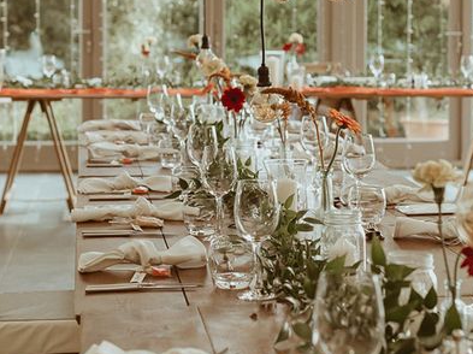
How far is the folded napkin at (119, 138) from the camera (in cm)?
528.9
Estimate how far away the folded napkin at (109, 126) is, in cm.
587.1
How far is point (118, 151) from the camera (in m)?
4.727
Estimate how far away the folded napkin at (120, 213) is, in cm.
324.4
